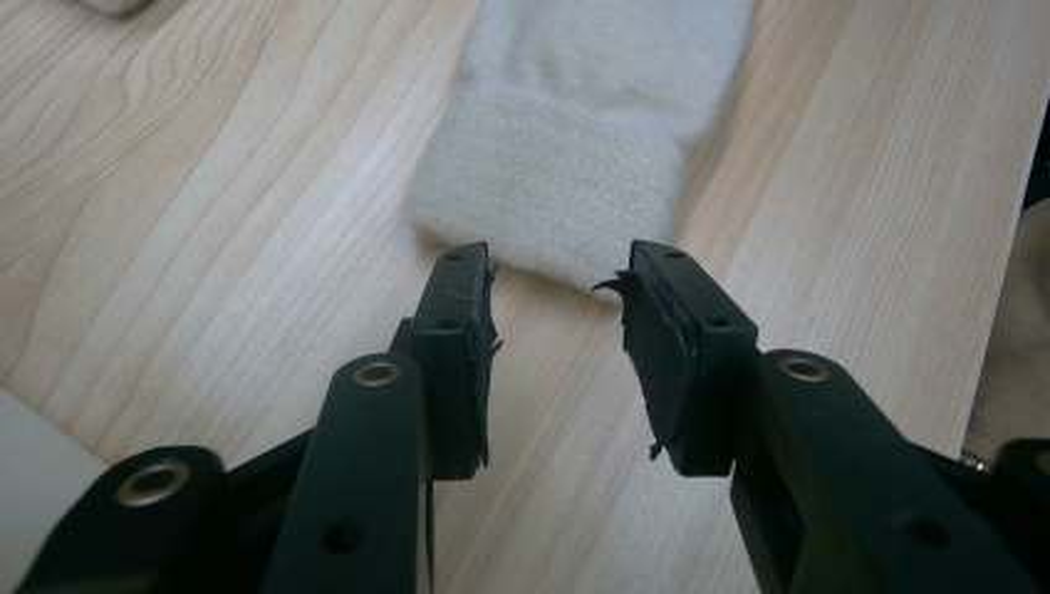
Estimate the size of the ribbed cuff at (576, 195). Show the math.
Real span ≈ 7.3 cm
Edge pixels: (430, 146), (669, 226)
Apparent span = √((669 − 430)² + (226 − 146)²) = 252 px
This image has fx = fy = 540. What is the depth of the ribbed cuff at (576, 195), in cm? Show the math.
Depth = focal length × real span / apparent span = 540 × 7.3 / 252 = 15.6 cm
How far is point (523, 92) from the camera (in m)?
0.159
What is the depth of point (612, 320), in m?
0.157
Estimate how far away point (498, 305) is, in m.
0.155
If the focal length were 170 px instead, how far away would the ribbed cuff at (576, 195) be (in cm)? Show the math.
Depth = focal length × real span / apparent span = 170 × 7.3 / 252 = 4.9 cm
